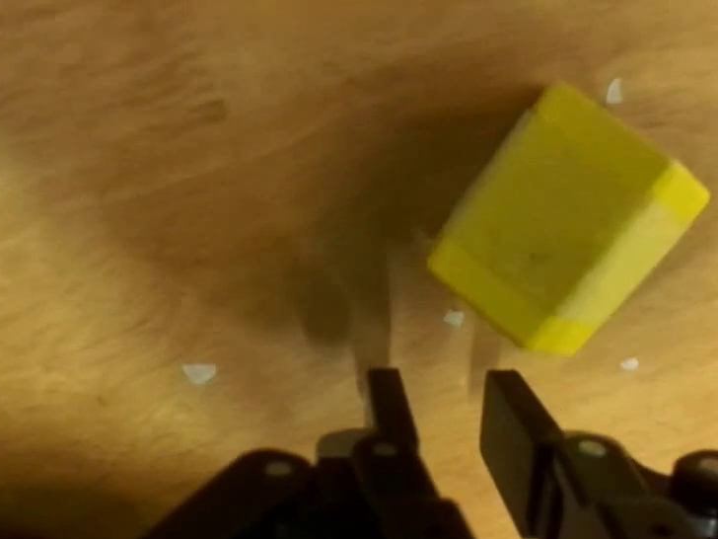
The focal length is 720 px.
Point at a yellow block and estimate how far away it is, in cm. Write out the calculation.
Position in the image: (580, 205)
Endpoints: (489, 322), (635, 133)
Size in the image = sqrt((635 - 489)^2 + (322 - 133)^2) = 239 px
True size: about 4.3 cm
Depth = focal length * true size / size in the image = 720 * 4.3 / 239 = 13.0 cm
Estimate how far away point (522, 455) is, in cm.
14.1
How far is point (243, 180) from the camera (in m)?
0.155
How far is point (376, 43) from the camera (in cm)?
14.5
